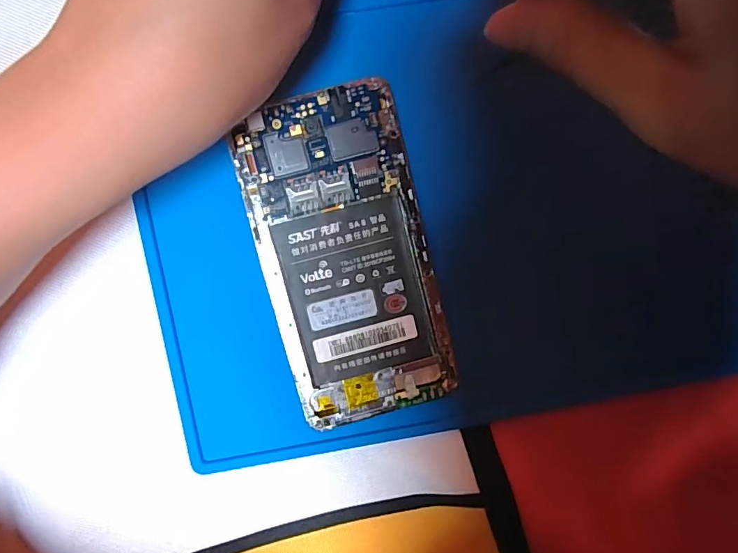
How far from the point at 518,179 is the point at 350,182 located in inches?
3.05

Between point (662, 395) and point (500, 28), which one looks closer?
point (500, 28)

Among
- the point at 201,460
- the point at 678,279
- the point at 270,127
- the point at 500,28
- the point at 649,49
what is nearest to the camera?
the point at 649,49

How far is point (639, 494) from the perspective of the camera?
0.774 feet

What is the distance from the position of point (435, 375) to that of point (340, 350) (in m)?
0.044

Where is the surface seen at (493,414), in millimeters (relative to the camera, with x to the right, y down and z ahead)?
(58, 65, 225)

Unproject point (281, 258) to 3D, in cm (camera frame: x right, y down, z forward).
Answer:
(-3.8, -0.8, 19.7)

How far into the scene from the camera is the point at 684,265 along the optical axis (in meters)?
0.229

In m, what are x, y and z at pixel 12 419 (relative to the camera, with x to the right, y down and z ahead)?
(-0.160, 0.064, 0.200)

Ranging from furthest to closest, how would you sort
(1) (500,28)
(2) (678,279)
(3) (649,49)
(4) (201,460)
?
1. (2) (678,279)
2. (4) (201,460)
3. (1) (500,28)
4. (3) (649,49)

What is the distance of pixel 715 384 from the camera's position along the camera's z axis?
0.242 meters

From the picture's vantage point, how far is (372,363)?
20.8cm

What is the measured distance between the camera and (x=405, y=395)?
0.210 metres

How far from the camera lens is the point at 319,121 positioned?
189 millimetres

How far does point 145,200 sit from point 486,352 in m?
0.167

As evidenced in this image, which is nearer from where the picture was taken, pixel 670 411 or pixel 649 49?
pixel 649 49

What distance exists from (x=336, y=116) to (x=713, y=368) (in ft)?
0.722

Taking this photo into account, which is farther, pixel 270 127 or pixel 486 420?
pixel 486 420

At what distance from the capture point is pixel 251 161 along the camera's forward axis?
188mm

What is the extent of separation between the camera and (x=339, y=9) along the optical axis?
190 millimetres

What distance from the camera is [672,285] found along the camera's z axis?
0.757 feet

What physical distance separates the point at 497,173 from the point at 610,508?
0.170 meters

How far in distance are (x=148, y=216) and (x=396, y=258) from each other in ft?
0.351
